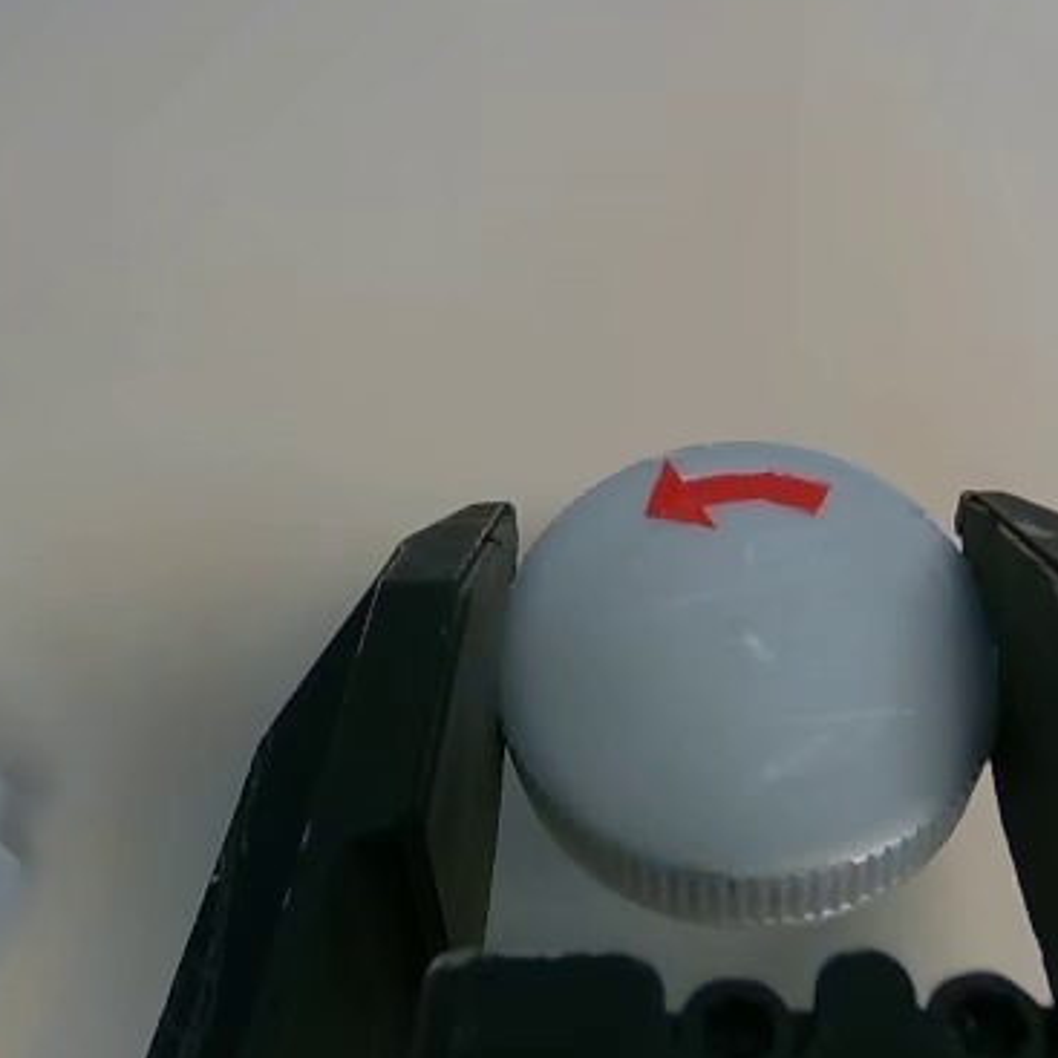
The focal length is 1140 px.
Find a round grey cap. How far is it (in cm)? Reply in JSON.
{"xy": [745, 676], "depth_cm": 10.3}
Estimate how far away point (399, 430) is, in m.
0.194
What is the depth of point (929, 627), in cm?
11.0
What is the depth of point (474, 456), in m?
0.188
